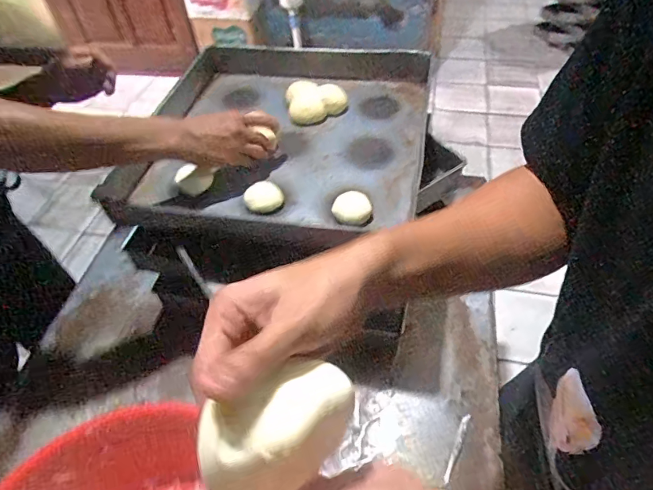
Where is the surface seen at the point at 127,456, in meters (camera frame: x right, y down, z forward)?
(-0.269, 0.284, 0.597)

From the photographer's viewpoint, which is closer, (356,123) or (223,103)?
(356,123)

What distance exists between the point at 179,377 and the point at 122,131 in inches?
16.29

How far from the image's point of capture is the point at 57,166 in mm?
591

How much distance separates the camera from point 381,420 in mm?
683

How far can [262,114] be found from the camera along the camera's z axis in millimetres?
749

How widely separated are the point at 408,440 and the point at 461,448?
78mm

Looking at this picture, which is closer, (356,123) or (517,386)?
(517,386)

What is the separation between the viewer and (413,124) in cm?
76.6

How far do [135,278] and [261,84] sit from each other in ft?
1.526

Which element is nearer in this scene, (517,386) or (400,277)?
(400,277)

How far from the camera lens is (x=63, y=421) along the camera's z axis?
723 mm

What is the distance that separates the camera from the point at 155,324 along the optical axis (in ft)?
2.798

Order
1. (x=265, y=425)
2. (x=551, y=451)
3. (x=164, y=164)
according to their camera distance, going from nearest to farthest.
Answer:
1. (x=265, y=425)
2. (x=551, y=451)
3. (x=164, y=164)

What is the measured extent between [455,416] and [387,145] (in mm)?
452

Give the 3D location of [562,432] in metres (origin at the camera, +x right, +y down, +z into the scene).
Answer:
(0.185, 0.147, 0.346)

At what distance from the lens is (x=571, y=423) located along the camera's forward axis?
32.9cm

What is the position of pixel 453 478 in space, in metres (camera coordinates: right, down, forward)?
(0.180, 0.330, 0.625)

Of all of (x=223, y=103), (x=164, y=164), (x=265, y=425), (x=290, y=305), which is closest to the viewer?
(x=265, y=425)

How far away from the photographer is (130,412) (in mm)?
583

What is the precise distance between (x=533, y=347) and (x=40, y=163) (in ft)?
4.720

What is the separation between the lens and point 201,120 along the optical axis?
25.16 inches

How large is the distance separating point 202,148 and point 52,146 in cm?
18.7
